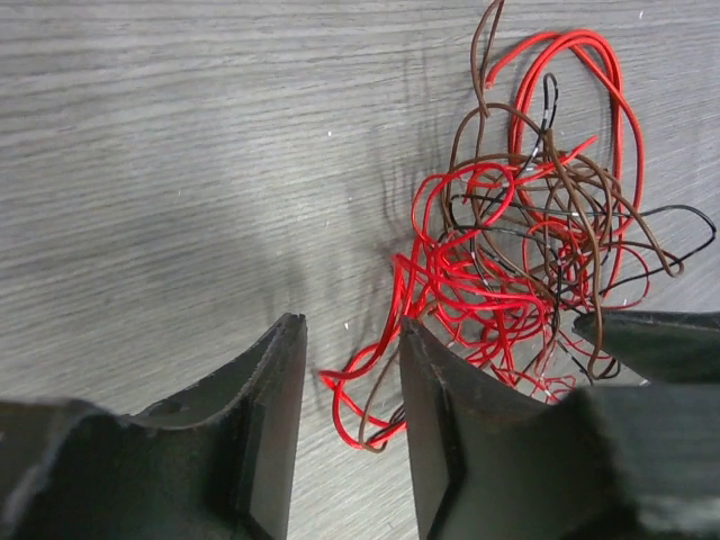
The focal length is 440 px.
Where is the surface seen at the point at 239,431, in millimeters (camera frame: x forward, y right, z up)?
(66, -18, -24)

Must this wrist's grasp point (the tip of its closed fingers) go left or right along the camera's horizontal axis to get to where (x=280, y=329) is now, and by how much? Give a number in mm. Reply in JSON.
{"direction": "left", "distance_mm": 20}

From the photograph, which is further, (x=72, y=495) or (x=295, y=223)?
(x=295, y=223)

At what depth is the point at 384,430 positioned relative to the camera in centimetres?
20.6

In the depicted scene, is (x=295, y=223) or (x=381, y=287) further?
(x=381, y=287)

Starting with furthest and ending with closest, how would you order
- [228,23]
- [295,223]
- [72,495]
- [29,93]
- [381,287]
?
[381,287], [295,223], [228,23], [29,93], [72,495]

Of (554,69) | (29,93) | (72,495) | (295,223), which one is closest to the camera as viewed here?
(72,495)

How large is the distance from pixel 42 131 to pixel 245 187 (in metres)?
0.057

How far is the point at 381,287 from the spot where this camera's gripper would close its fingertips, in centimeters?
4.7

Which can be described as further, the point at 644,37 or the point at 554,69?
the point at 644,37

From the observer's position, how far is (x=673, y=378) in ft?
0.605

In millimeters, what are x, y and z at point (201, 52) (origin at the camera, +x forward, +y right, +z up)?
(132, -48, 66)

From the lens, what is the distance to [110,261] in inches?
5.17

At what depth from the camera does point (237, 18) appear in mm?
135

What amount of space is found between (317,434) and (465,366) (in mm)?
116

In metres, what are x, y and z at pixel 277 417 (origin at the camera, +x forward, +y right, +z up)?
(0.096, -0.018, -0.032)

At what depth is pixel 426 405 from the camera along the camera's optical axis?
0.292 ft

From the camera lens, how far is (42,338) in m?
0.126

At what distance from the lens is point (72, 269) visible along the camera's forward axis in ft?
0.414

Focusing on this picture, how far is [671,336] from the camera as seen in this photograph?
0.531 feet

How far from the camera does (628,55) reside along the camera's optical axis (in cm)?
25.7

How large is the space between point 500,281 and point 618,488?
0.183 metres

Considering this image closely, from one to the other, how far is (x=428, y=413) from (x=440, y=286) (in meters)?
0.126

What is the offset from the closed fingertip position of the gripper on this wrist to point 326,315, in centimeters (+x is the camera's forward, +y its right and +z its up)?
(3.1, -1.1, 0.1)

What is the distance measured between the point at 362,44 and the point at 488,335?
158 mm

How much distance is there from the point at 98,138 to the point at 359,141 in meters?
0.088

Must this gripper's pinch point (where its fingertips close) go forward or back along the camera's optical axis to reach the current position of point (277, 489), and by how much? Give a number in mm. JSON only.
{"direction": "back", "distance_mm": 52}
